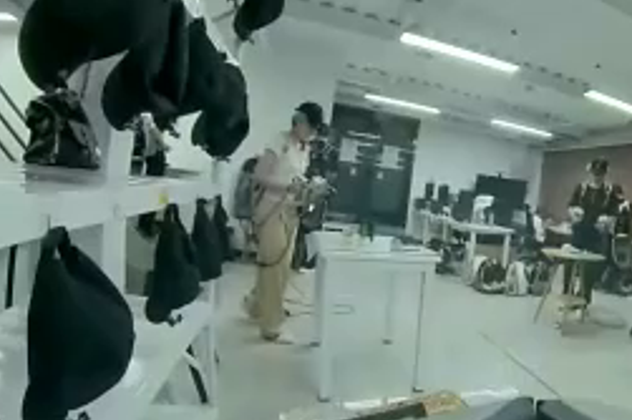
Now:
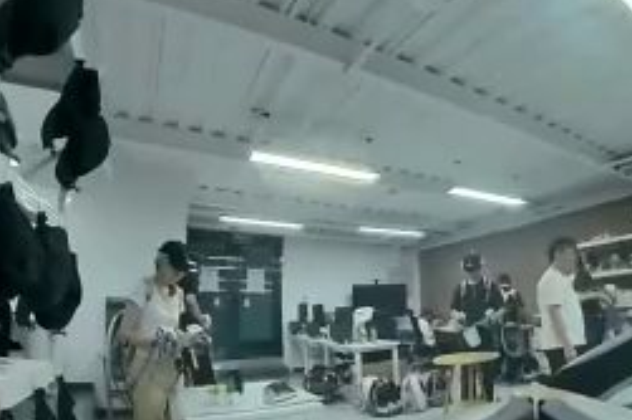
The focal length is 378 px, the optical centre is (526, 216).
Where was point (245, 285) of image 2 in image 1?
[380, 160]
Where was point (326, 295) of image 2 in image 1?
[452, 178]
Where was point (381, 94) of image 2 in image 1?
out of view
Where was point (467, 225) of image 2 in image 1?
[596, 133]
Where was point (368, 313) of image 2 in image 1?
[489, 200]
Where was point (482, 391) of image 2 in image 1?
[580, 290]
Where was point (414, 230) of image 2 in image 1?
[543, 129]
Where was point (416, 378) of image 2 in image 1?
[522, 266]
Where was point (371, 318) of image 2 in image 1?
[490, 205]
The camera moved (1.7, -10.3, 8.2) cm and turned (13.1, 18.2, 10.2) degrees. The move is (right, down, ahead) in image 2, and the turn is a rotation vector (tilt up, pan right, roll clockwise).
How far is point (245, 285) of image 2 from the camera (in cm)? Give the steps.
Same point in image 1: (380, 160)
Lens distortion: too large to triangulate
Estimated depth ≈ 416.1 cm
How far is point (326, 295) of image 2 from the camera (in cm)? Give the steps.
Same point in image 1: (452, 178)
Lens distortion: too large to triangulate
Estimated depth ≈ 445.3 cm
